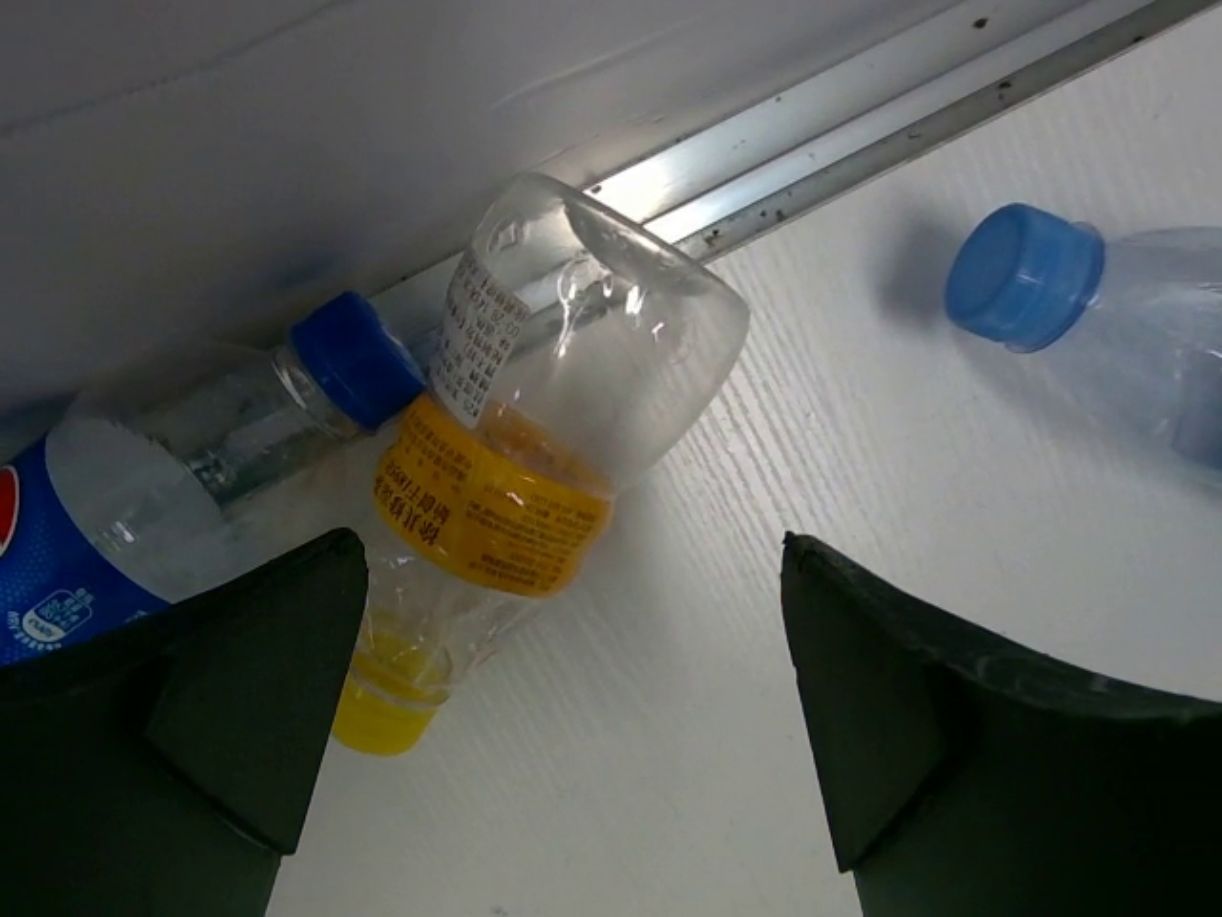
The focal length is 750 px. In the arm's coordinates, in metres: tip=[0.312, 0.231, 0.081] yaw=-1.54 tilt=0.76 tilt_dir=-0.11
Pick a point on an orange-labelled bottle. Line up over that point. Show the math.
Orange-labelled bottle: at (506, 488)
Where the gripper would land: (563, 531)
Gap right in the image ≈ -0.012 m
Gap up in the image ≈ 0.010 m
Image right, in the arm's axes = (cos(yaw), sin(yaw)) = (cos(-1.54), sin(-1.54)) = (0.031, -1.000)
Image up, in the arm's axes = (-sin(yaw), cos(yaw)) = (1.000, 0.031)
Move = gap right · image right + gap up · image up = -0.012 · (0.031, -1.000) + 0.010 · (1.000, 0.031) = (0.010, 0.012) m
Target = tip + move = (0.312, 0.231) + (0.010, 0.012) = (0.322, 0.243) m
Distance to move = √(0.010² + 0.012²) = 0.016 m
Already lined up (within 0.02 m)? 0.016 < 0.02, so yes
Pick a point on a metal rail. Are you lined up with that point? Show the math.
Metal rail: at (860, 134)
Where the gripper would land: (563, 531)
Gap right in the image ≈ 0.092 m
Gap up in the image ≈ 0.103 m
Image right, in the arm's axes = (cos(yaw), sin(yaw)) = (cos(-1.54), sin(-1.54)) = (0.031, -1.000)
Image up, in the arm's axes = (-sin(yaw), cos(yaw)) = (1.000, 0.031)
Move = gap right · image right + gap up · image up = 0.092 · (0.031, -1.000) + 0.103 · (1.000, 0.031) = (0.106, -0.089) m
Target = tip + move = (0.312, 0.231) + (0.106, -0.089) = (0.418, 0.142) m
Distance to move = √(0.106² + (-0.089)²) = 0.138 m
Lined up (within 0.02 m)? 0.138 ≥ 0.02, so no
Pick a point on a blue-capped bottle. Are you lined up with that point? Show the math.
Blue-capped bottle: at (172, 507)
Where the gripper would land: (563, 531)
Gap right in the image ≈ -0.090 m
Gap up in the image ≈ 0.004 m
Image right, in the arm's axes = (cos(yaw), sin(yaw)) = (cos(-1.54), sin(-1.54)) = (0.031, -1.000)
Image up, in the arm's axes = (-sin(yaw), cos(yaw)) = (1.000, 0.031)
Move = gap right · image right + gap up · image up = -0.090 · (0.031, -1.000) + 0.004 · (1.000, 0.031) = (0.001, 0.090) m
Target = tip + move = (0.312, 0.231) + (0.001, 0.090) = (0.313, 0.321) m
Distance to move = √(0.001² + 0.090²) = 0.090 m
Lined up (within 0.02 m)? 0.090 ≥ 0.02, so no
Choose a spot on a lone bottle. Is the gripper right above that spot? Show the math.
Lone bottle: at (1127, 316)
Where the gripper would land: (563, 531)
Gap right in the image ≈ 0.142 m
Gap up in the image ≈ 0.049 m
Image right, in the arm's axes = (cos(yaw), sin(yaw)) = (cos(-1.54), sin(-1.54)) = (0.031, -1.000)
Image up, in the arm's axes = (-sin(yaw), cos(yaw)) = (1.000, 0.031)
Move = gap right · image right + gap up · image up = 0.142 · (0.031, -1.000) + 0.049 · (1.000, 0.031) = (0.053, -0.140) m
Target = tip + move = (0.312, 0.231) + (0.053, -0.140) = (0.365, 0.091) m
Distance to move = √(0.053² + (-0.140)²) = 0.150 m
Lined up (within 0.02 m)? 0.150 ≥ 0.02, so no
